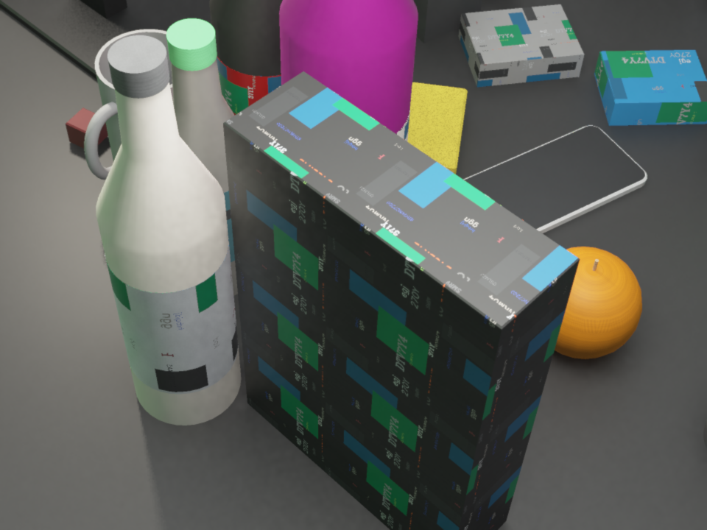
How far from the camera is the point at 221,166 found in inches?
29.73

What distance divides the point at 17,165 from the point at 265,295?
0.368 metres

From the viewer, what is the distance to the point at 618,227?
36.13 inches

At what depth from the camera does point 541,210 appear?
916mm

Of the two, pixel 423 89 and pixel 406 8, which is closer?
pixel 406 8

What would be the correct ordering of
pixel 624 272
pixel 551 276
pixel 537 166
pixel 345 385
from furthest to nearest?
pixel 537 166, pixel 624 272, pixel 345 385, pixel 551 276

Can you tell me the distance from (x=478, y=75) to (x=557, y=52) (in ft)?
0.244

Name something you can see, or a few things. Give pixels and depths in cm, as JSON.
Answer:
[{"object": "phone", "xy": [562, 178], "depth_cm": 94.0}]

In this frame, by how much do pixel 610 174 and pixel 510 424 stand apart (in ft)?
1.273

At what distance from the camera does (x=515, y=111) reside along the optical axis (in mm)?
1002

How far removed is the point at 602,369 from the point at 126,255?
1.211ft

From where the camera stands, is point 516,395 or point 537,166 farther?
point 537,166

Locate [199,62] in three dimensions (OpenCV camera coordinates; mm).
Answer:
(-95, -126, 700)

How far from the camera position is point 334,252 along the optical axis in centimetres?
58.3

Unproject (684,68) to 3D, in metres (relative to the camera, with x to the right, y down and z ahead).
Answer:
(0.294, -0.175, 1.003)

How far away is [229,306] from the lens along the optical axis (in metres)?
0.728

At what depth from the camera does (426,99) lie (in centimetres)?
97.0

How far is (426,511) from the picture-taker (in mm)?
682
